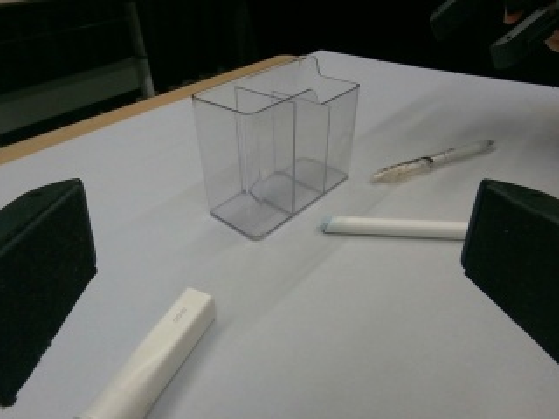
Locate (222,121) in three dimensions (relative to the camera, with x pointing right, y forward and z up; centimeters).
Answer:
(-3.7, 24.5, 5.8)

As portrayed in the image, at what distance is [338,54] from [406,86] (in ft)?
0.661

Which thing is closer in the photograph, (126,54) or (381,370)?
(381,370)

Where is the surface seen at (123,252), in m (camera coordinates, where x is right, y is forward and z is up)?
(-0.120, 0.280, -0.033)

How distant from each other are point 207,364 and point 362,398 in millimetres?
83

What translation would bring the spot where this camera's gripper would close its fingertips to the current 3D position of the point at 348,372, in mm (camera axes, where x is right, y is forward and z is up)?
(35, 90, -80)

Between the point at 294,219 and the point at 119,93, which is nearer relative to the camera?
the point at 294,219

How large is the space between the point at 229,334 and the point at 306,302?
52 millimetres

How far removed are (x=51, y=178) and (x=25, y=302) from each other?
1.195 feet

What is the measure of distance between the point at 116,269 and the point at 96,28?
174.2 cm

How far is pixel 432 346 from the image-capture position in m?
0.216

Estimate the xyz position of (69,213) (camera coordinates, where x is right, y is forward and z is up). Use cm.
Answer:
(-4.4, 7.6, -0.1)

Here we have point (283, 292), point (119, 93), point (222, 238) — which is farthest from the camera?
point (119, 93)

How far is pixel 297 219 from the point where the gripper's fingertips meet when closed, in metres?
0.200

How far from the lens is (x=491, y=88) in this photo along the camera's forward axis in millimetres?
549

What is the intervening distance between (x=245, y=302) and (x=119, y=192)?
0.600 ft

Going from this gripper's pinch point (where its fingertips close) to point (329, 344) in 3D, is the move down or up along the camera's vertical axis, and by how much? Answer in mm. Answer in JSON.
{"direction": "down", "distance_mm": 70}

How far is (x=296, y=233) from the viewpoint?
29.7 centimetres

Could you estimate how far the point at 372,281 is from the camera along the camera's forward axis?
0.255 metres

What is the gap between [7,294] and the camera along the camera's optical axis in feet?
0.190

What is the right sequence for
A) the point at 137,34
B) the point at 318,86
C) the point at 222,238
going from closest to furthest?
the point at 222,238
the point at 318,86
the point at 137,34

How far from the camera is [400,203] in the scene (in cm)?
32.7

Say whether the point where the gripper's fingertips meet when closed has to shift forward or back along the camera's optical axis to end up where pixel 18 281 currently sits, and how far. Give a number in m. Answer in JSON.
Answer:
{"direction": "back", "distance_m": 0.053}

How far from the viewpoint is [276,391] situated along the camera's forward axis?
0.635ft

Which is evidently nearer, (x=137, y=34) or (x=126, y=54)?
(x=137, y=34)

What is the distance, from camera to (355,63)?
65.7 cm

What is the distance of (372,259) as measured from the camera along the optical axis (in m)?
0.273
